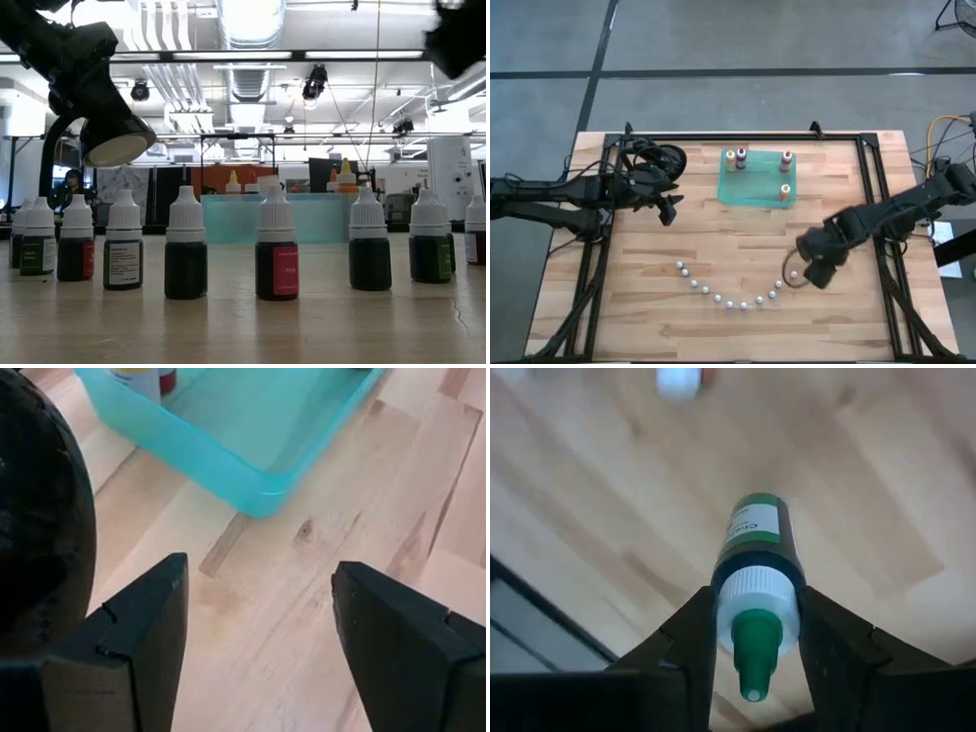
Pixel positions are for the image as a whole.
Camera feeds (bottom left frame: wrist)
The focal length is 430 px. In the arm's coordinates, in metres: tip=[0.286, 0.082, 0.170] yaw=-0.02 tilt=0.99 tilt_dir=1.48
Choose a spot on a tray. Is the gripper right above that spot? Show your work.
Tray: pixel (236, 467)
Spot straight below the gripper: (216, 704)
Offset right in the image ≈ 0.006 m
Offset up in the image ≈ 0.121 m
Image right, in the arm's axes = (cos(yaw), sin(yaw)) = (cos(-0.02), sin(-0.02)) = (1.000, -0.020)
Image up, in the arm's axes = (-sin(yaw), cos(yaw)) = (0.020, 1.000)
Move = offset right · image right + offset up · image up = 0.006 · (1.000, -0.020) + 0.121 · (0.020, 1.000) = (0.008, 0.121) m
New position = tip + move = (0.286, 0.082) + (0.008, 0.121) = (0.294, 0.203) m
Distance to move = √(0.008² + 0.121²) = 0.121 m
Lined up (within 0.02 m)? 0.121 ≥ 0.02, so no
